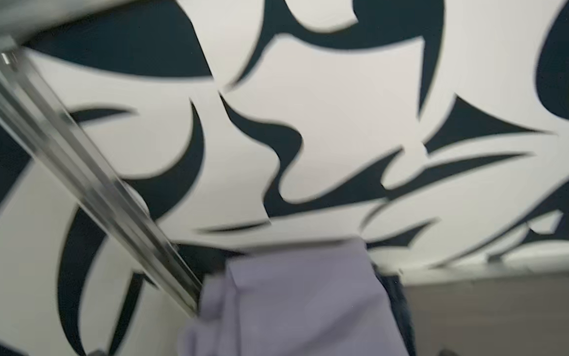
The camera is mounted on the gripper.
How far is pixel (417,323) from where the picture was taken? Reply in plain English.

Seen from the camera, pixel (417,323) lies at a depth of 16.0 in.

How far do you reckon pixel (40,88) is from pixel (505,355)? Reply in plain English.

The 3D distance between pixel (40,88) and pixel (505,355) comes to 20.1 in.

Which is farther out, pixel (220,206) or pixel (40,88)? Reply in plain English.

Measured from the camera, the farther of pixel (220,206) and pixel (40,88) is pixel (220,206).

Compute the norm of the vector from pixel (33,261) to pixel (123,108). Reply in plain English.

The Euclidean distance from pixel (33,261) to pixel (123,108) measures 5.6 in.

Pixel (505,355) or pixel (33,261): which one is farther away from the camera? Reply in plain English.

Between pixel (33,261) and pixel (505,355), the one that lies farther from the camera is pixel (505,355).

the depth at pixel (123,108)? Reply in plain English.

The estimated depth of pixel (123,108) from the camera is 11.1 in.

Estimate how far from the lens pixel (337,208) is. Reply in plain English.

The camera is separated from pixel (337,208) by 15.2 in.

